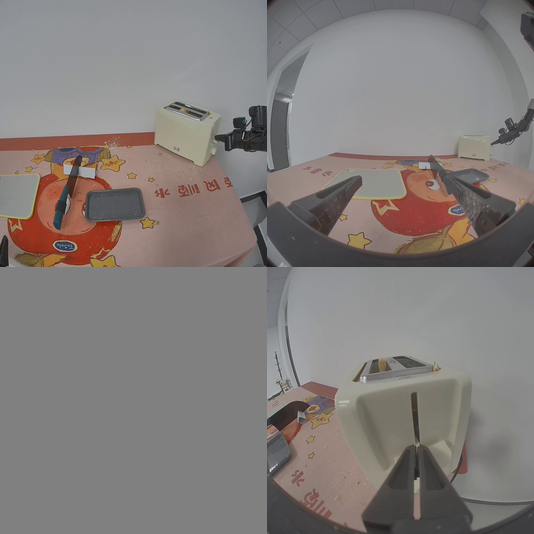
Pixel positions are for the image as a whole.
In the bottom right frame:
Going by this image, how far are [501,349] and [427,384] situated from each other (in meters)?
0.207

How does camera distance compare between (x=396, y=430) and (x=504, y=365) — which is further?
(x=504, y=365)

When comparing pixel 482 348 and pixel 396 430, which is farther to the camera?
pixel 482 348

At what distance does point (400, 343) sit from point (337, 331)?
0.318 m

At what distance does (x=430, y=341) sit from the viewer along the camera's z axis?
0.706 ft

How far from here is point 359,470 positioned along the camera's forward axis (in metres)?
0.177

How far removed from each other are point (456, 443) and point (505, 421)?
0.224 meters

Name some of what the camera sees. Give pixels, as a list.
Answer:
- bread (383,364)

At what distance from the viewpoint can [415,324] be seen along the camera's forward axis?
214mm

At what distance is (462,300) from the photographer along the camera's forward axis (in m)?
0.136

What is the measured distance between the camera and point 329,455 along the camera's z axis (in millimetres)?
206

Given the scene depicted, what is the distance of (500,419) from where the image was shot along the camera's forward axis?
199mm

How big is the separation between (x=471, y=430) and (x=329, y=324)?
0.697 metres

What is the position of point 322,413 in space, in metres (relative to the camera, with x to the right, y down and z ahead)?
(-0.286, 0.052, 0.356)

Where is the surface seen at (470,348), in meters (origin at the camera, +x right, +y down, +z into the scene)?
(0.140, -0.105, 0.176)

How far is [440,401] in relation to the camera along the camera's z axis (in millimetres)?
80

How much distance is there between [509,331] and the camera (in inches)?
4.47

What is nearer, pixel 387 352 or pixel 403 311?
pixel 403 311
